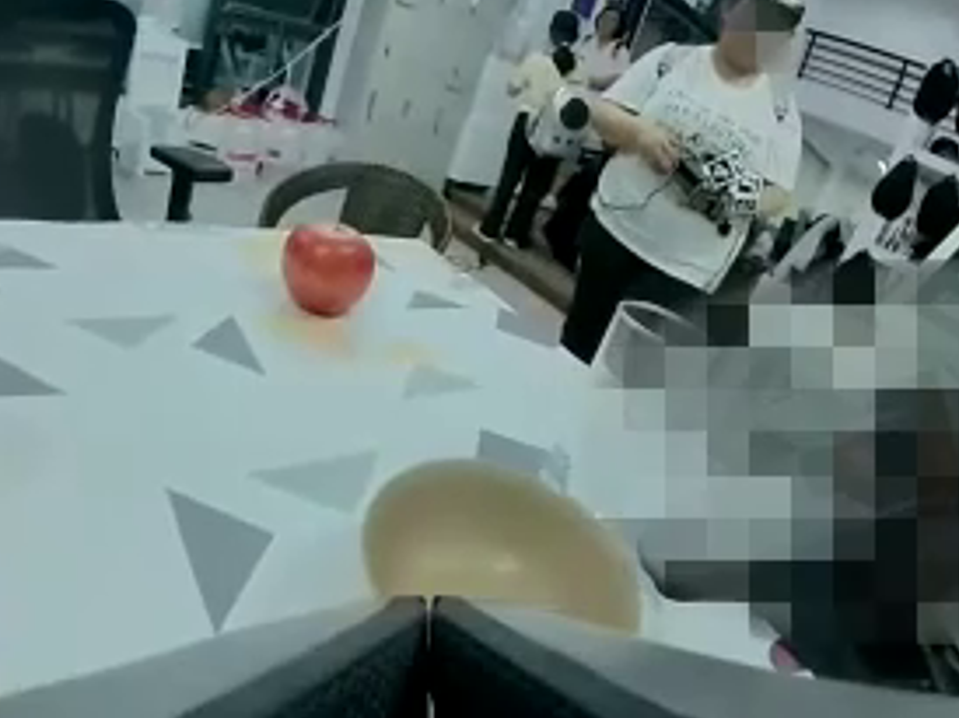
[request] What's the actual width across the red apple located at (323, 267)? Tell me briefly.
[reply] 72 millimetres
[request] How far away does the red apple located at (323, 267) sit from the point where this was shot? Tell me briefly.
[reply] About 418 millimetres.
